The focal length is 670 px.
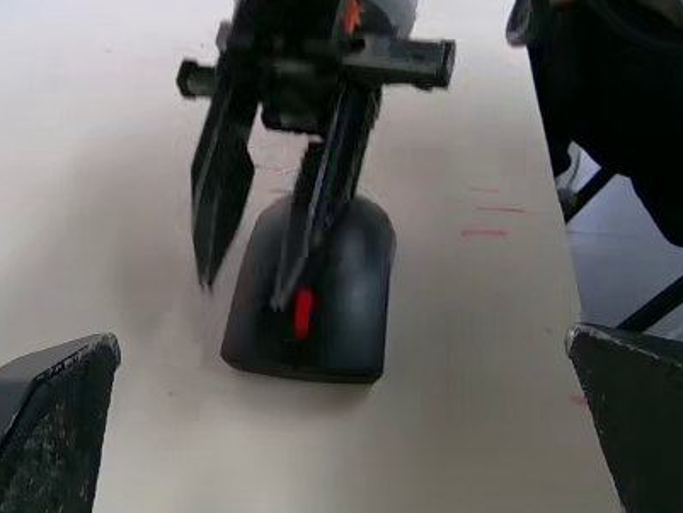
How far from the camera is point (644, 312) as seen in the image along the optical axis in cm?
94.8

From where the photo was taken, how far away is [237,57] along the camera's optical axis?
223 millimetres

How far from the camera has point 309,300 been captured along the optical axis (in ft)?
0.81

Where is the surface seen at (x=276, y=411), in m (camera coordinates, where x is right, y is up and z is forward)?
(-0.022, -0.053, 0.225)

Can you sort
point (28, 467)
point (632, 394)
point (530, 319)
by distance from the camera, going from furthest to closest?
point (530, 319)
point (632, 394)
point (28, 467)

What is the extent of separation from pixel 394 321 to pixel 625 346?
175mm

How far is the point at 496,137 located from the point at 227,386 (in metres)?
0.23

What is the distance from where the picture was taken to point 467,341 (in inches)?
10.05

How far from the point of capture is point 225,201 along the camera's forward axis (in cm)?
23.4

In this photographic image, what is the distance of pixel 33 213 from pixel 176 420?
15.1 centimetres

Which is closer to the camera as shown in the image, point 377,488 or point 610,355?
point 610,355

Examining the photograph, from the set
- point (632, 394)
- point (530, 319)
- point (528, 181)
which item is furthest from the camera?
point (528, 181)

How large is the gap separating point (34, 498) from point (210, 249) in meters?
0.17

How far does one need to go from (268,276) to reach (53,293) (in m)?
0.09

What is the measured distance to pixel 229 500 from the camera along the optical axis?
197 millimetres

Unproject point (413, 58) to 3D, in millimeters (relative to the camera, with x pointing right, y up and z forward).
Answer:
(22, 62, 219)

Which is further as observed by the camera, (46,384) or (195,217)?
(195,217)

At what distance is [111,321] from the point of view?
0.26 meters

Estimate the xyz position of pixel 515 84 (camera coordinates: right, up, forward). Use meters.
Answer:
(0.108, 0.107, 0.439)

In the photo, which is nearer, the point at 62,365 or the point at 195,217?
the point at 62,365

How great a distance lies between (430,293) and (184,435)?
11.5 cm

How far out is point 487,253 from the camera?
302mm

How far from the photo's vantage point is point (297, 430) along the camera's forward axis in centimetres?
21.9
